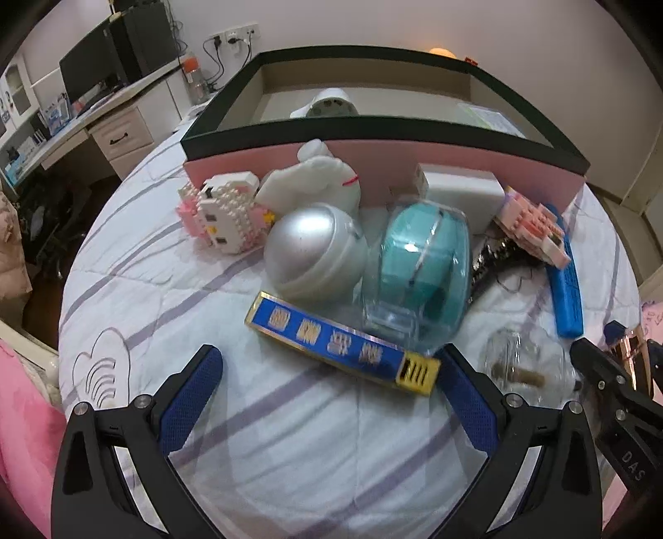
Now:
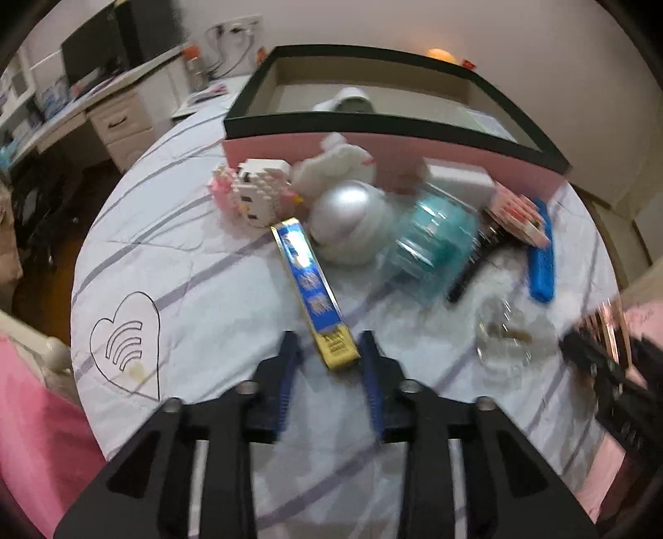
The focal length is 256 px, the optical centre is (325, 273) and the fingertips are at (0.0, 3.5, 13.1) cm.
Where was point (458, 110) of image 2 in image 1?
[459, 107]
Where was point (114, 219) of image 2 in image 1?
[95, 248]
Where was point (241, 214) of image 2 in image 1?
[211, 239]
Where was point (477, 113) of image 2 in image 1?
[481, 109]
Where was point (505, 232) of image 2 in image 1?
[518, 248]
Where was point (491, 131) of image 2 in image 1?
[496, 127]
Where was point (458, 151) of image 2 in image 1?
[460, 153]
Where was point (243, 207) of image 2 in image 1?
[210, 229]
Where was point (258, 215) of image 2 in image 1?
[227, 238]
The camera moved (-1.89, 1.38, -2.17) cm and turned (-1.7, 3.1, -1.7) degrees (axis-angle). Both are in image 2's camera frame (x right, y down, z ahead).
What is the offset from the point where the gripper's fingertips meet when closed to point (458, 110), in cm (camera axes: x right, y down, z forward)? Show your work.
In image 1: (459, 107)
Lens distortion: too large to triangulate
Depth by eye ~ 19.4 cm
Right of the camera ~ 13.5 cm
Down from the camera ~ -16.4 cm
Offset = (right, down, depth) - fingertips = (13.5, -16.4, 19.4) - (0.0, 3.5, 13.1) = (13.5, -19.9, 6.3) cm
Between the fingers? no
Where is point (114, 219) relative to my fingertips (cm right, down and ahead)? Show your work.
In image 1: (95, 248)
Lens distortion: too large to triangulate
Depth by eye ~ 15.6 cm
Right of the camera ~ -17.6 cm
Down from the camera ~ -4.5 cm
Offset = (right, down, depth) - fingertips = (-17.6, -4.5, 15.6) - (0.0, 3.5, 13.1) = (-17.6, -8.0, 2.5) cm
Between the fingers? no
